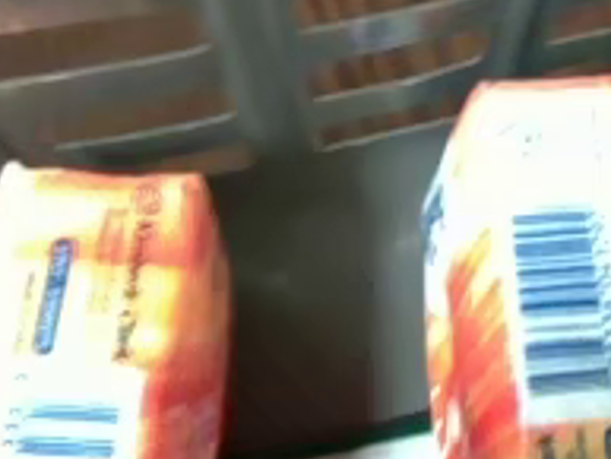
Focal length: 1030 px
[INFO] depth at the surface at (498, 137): 0.141 meters
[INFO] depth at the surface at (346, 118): 0.159 meters
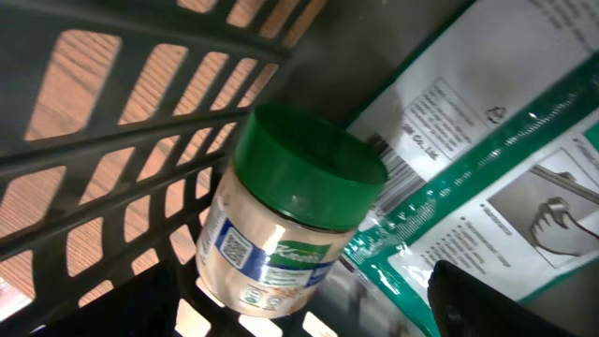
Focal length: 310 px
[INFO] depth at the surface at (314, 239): 0.116 meters
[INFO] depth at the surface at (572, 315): 0.155 meters
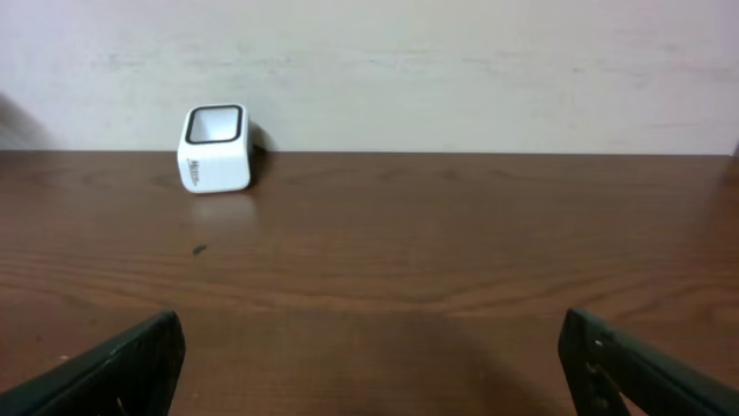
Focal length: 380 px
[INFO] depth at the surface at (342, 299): 0.334 meters
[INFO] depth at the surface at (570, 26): 0.508 meters
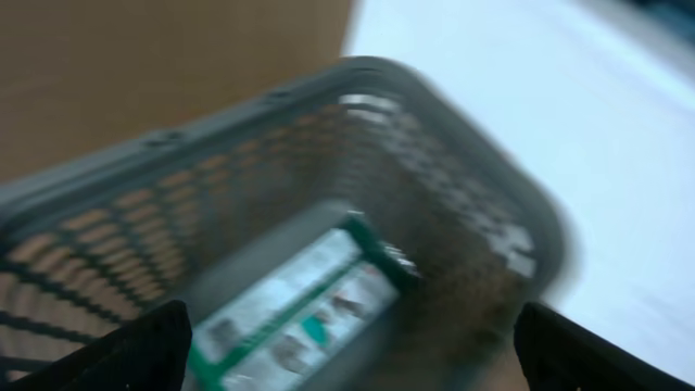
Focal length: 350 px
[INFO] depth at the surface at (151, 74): 0.416 meters
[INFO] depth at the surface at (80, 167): 0.247 meters
